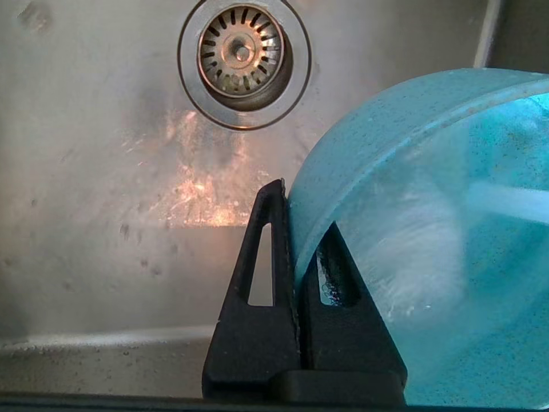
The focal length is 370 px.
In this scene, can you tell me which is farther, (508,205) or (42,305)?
(42,305)

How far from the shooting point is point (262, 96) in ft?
1.109

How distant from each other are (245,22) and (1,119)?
0.209m

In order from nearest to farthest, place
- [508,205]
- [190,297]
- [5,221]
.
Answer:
[508,205], [5,221], [190,297]

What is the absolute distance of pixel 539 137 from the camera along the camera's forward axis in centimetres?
13.5

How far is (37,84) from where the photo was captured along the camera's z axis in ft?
0.889

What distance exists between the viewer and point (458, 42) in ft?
1.267

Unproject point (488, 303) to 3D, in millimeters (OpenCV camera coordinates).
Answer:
(87, 40, 156)

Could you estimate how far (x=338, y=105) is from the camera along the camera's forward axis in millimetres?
365

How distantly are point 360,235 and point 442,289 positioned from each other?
43 mm

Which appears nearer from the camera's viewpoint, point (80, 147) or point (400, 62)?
point (80, 147)

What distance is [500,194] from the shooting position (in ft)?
0.497

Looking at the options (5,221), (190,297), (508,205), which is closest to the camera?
(508,205)

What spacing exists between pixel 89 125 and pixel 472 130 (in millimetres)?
273

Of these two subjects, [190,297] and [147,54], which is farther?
[190,297]

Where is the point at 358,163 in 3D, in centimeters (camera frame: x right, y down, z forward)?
(2.0, -1.0, 9.0)

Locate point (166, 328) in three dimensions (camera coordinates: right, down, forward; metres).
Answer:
(-0.111, 0.124, 0.367)

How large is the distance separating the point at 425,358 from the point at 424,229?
52mm

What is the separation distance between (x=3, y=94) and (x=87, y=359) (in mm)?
239

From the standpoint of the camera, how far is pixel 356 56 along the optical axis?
1.173ft

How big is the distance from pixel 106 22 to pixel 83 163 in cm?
11.3

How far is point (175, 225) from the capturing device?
0.341 metres

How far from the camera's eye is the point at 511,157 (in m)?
0.143
